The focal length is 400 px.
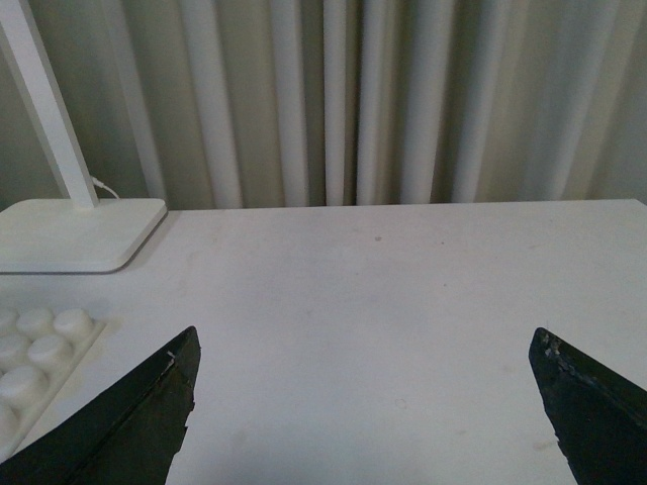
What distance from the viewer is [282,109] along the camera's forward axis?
540mm

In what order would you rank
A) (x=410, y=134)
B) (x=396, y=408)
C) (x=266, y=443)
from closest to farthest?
1. (x=266, y=443)
2. (x=396, y=408)
3. (x=410, y=134)

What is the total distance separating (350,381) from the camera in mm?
304

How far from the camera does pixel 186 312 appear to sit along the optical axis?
37.7 cm

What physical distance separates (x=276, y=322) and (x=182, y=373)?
0.915 ft

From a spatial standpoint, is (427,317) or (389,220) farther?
(389,220)

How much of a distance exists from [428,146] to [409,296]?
24.9 cm

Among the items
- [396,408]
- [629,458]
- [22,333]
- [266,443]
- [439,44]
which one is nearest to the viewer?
[629,458]

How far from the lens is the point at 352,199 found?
60.3 cm

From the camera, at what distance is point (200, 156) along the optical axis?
0.59 meters

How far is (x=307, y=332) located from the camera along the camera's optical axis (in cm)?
35.1

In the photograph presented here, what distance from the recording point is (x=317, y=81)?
1.719 feet

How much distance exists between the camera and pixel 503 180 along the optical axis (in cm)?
61.2

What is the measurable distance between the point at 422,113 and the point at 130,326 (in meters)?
0.42

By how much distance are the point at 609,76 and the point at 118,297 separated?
25.55 inches

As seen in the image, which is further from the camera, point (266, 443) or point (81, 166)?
point (81, 166)

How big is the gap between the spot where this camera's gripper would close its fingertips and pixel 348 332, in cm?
25.6

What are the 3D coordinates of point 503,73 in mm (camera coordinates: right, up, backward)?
(229, 221, -507)

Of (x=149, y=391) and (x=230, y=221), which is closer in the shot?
(x=149, y=391)

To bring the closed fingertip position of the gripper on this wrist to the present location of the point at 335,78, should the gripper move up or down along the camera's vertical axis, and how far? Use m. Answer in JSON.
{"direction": "up", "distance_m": 0.233}

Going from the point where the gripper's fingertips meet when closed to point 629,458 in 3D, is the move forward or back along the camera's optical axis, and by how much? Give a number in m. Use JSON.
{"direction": "back", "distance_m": 0.029}

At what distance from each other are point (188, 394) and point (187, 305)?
311mm

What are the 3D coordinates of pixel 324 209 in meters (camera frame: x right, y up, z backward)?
(0.000, 0.053, -0.569)

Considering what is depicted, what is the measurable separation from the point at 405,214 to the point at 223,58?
0.31m

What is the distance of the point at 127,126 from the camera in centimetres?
55.5

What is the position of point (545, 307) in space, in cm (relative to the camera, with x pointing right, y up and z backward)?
(20.8, -5.6, -37.5)

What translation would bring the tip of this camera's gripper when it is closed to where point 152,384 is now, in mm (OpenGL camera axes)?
(-41, -4, 24)
